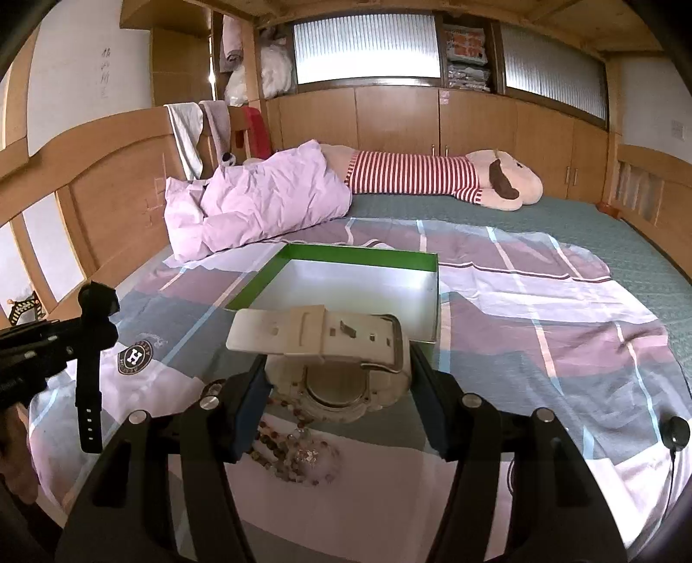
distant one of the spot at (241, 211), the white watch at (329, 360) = the spot at (241, 211)
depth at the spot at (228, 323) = 42 centimetres
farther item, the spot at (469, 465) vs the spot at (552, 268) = the spot at (552, 268)
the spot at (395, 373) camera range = 9 centimetres
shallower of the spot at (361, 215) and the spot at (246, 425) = the spot at (246, 425)
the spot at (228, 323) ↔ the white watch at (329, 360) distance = 38 centimetres
